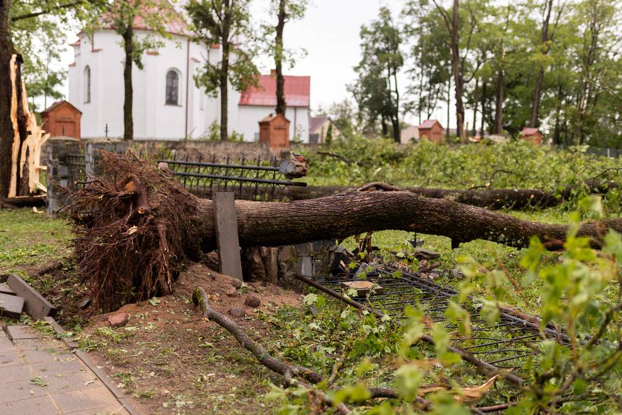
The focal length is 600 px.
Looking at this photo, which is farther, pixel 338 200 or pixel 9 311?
pixel 338 200

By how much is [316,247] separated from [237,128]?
1460 inches

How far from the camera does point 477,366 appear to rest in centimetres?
335

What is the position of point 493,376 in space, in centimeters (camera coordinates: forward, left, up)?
(308, -94, -86)

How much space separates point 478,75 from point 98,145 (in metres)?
35.9

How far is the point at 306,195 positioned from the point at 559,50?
122ft

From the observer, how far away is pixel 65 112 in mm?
21872

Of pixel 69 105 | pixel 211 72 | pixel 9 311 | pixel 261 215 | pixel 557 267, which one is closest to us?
pixel 557 267

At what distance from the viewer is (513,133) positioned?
156 ft

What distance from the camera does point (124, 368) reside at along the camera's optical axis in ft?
12.4

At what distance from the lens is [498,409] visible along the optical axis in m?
2.78

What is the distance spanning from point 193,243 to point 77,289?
1.19 meters

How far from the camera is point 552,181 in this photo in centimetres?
1175

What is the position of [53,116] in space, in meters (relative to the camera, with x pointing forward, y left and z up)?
(21.64, 9.26, 3.26)

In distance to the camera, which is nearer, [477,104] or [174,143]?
[174,143]

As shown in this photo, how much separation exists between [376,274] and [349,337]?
2689mm

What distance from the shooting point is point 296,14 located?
27505 mm

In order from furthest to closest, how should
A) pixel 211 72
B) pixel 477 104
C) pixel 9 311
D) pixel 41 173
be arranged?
pixel 477 104 → pixel 211 72 → pixel 41 173 → pixel 9 311

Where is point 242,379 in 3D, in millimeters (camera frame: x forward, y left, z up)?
(3643, 416, -1041)

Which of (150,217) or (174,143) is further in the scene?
(174,143)

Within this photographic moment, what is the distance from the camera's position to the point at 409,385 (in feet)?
4.98

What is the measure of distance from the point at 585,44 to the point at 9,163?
1583 inches

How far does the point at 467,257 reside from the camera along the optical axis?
1868 mm
